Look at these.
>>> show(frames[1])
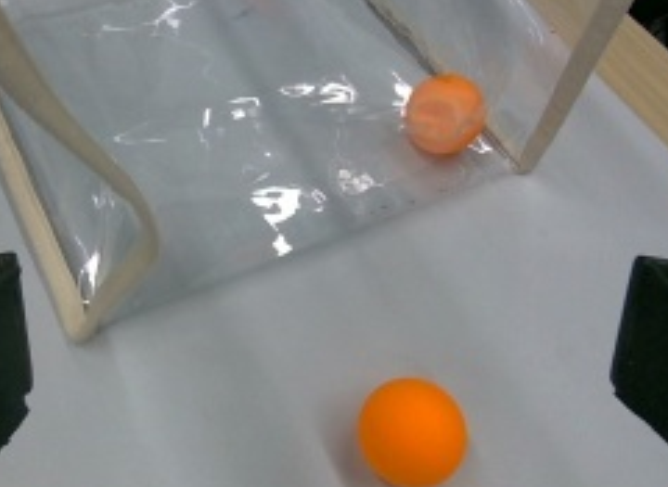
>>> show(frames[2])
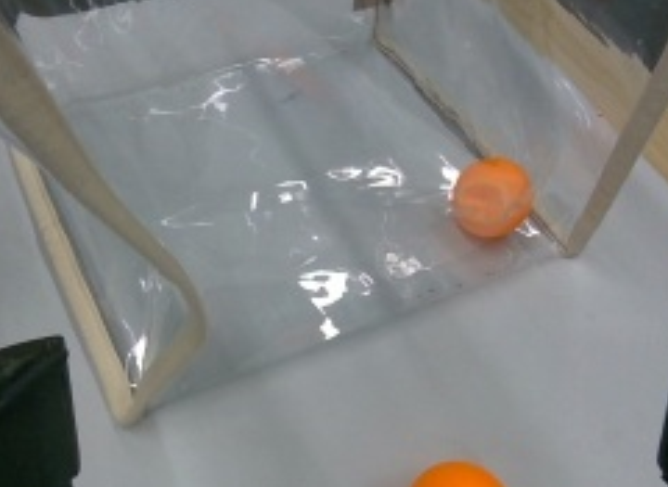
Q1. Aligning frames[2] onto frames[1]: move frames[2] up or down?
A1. up

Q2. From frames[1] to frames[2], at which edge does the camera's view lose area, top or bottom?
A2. bottom

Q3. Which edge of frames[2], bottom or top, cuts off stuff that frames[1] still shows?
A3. bottom

